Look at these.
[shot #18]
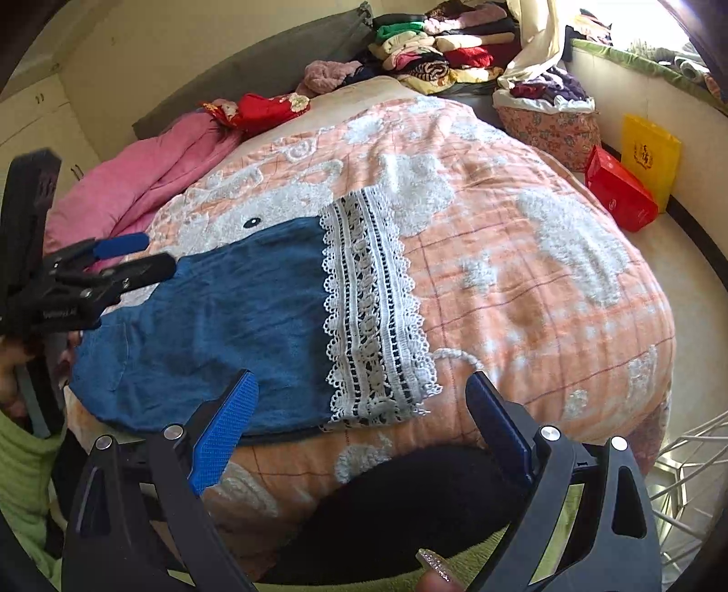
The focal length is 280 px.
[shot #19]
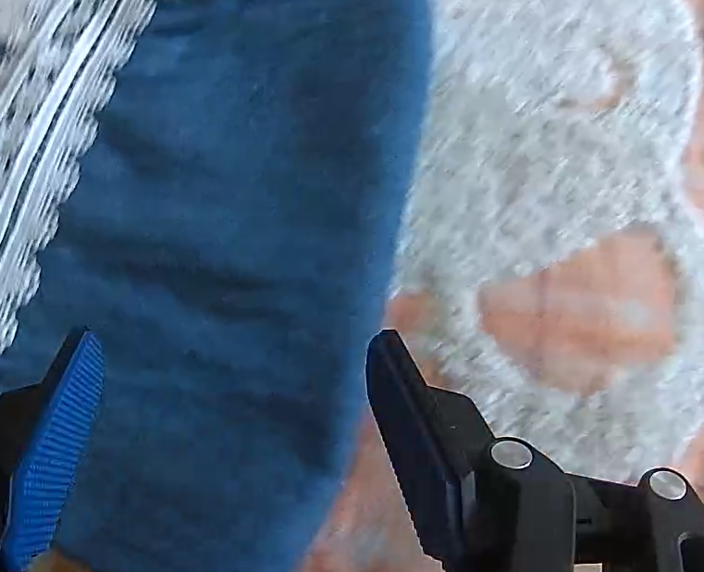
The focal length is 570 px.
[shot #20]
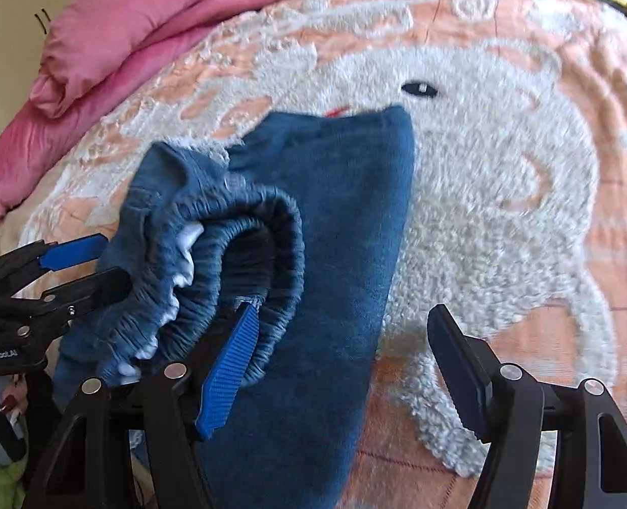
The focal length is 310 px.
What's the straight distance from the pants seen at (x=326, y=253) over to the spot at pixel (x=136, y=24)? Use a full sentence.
The direct distance between the pants seen at (x=326, y=253) and the spot at pixel (x=136, y=24) works out to 24 inches.
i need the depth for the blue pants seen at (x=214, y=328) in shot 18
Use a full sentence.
In camera coordinates, the blue pants seen at (x=214, y=328) in shot 18 has a depth of 9 inches.
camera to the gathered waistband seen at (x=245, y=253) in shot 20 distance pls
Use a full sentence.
Looking through the camera, the gathered waistband seen at (x=245, y=253) in shot 20 is about 5 inches away.
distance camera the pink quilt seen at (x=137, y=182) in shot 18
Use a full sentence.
From the lens, the pink quilt seen at (x=137, y=182) in shot 18 is about 22 inches away.
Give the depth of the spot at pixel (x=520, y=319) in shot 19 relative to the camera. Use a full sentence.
Seen from the camera, the spot at pixel (x=520, y=319) in shot 19 lies at a depth of 6 inches.
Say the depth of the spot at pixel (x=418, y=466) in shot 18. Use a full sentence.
Along the camera's viewing axis, the spot at pixel (x=418, y=466) in shot 18 is 6 inches out.
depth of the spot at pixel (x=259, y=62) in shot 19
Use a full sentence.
Relative to the camera, the spot at pixel (x=259, y=62) in shot 19 sits at a depth of 8 inches.
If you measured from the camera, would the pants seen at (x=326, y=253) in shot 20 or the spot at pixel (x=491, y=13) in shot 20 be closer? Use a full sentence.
Of the pants seen at (x=326, y=253) in shot 20 and the spot at pixel (x=491, y=13) in shot 20, the lower depth value goes to the pants seen at (x=326, y=253) in shot 20.
